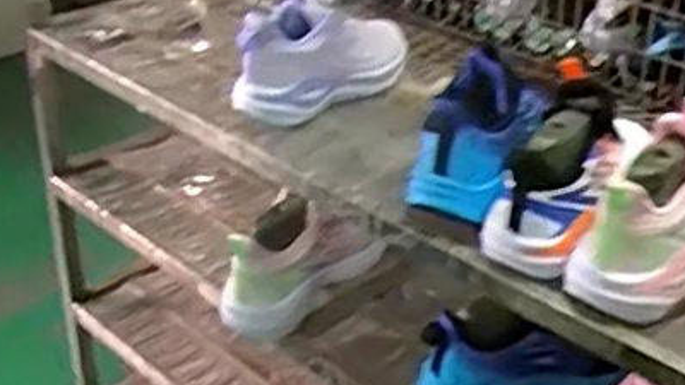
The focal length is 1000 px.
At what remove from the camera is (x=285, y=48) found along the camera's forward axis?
1038 millimetres

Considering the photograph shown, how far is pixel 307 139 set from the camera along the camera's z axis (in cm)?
103.6

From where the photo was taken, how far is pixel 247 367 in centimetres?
132.7

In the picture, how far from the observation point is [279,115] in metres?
1.019

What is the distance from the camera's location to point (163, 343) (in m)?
1.413

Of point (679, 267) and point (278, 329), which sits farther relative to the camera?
point (278, 329)

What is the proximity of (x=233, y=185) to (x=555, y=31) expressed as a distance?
554 millimetres

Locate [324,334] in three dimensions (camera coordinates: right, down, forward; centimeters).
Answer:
(-1.9, 15.2, 107.5)

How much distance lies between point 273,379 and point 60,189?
365mm

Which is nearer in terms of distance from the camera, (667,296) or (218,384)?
(667,296)

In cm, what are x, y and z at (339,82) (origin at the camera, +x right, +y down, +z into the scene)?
(-0.3, -11.6, 106.1)

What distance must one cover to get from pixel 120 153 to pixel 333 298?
0.440m

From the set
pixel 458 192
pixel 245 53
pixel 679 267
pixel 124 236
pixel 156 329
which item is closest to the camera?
pixel 679 267

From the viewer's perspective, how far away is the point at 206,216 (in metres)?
1.247

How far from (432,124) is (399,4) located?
972 mm

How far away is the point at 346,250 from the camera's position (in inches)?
44.59

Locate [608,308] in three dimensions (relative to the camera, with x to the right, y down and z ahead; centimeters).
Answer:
(20.6, 9.0, 76.6)

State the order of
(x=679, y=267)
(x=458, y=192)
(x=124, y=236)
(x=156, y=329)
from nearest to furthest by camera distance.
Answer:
1. (x=679, y=267)
2. (x=458, y=192)
3. (x=124, y=236)
4. (x=156, y=329)

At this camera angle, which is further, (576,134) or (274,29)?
(274,29)

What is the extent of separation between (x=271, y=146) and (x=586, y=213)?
34.8cm

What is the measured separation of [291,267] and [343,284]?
0.117 m

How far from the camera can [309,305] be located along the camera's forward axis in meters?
1.119

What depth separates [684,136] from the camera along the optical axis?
0.761 metres
